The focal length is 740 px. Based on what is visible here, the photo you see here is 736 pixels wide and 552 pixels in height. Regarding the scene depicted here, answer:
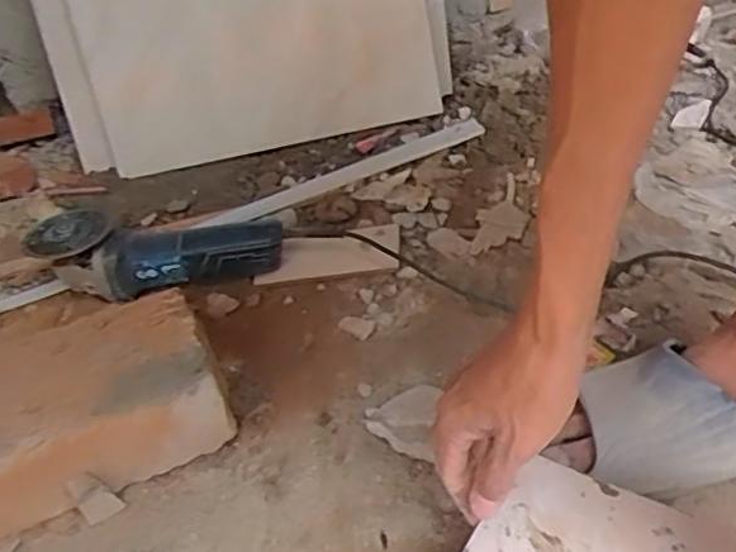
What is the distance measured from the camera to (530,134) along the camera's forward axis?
1103 millimetres

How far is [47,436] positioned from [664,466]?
488mm

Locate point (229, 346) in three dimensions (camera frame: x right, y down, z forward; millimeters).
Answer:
(-149, 76, 810)

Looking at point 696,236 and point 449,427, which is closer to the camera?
point 449,427

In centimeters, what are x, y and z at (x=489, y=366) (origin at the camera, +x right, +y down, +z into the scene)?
(7.3, 5.4, 43.7)

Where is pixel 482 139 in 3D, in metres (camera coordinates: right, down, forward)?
(0.172, -0.205, 1.102)

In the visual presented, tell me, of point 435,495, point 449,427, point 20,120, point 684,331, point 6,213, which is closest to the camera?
point 449,427

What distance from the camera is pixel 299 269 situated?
0.90 metres

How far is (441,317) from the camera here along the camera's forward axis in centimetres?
79.7

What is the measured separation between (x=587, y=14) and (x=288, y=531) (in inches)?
17.54

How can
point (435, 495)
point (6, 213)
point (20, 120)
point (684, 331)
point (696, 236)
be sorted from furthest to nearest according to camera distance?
1. point (20, 120)
2. point (6, 213)
3. point (696, 236)
4. point (684, 331)
5. point (435, 495)

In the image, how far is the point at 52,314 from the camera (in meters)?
0.91

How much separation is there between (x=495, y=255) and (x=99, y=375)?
1.511 ft

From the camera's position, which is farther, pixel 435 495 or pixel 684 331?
pixel 684 331

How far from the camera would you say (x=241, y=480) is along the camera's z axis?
25.21 inches

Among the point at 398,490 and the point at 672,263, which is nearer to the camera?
the point at 398,490

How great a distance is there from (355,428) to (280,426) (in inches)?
2.89

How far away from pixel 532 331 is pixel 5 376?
52.1 centimetres

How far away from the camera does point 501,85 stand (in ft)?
4.04

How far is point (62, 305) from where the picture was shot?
922mm

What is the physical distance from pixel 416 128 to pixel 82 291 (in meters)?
0.54

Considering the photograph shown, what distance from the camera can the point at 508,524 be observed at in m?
0.49

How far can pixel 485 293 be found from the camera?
2.691 ft
